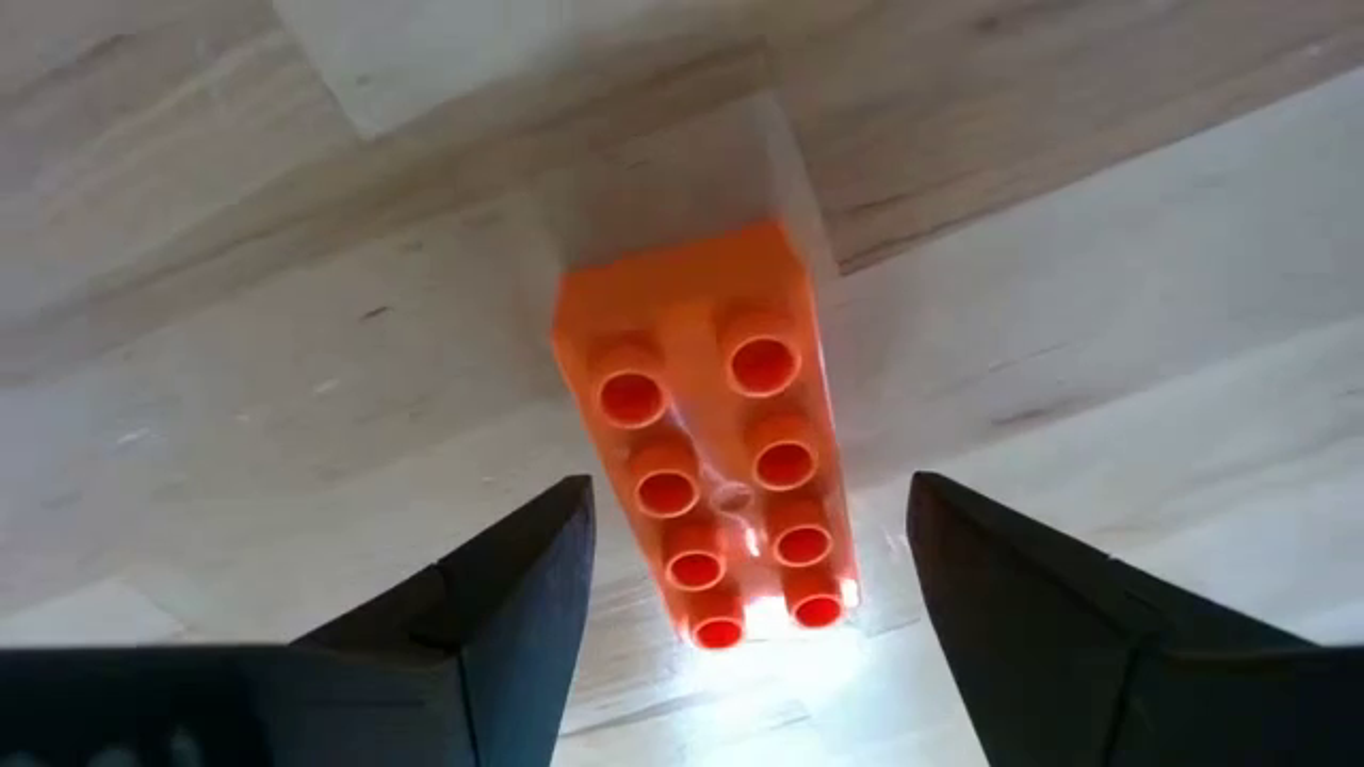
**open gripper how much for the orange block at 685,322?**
The orange block at 685,322 measures 3.0 centimeters across.

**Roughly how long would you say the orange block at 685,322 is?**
The object referred to as the orange block at 685,322 is roughly 6.0 centimeters long.

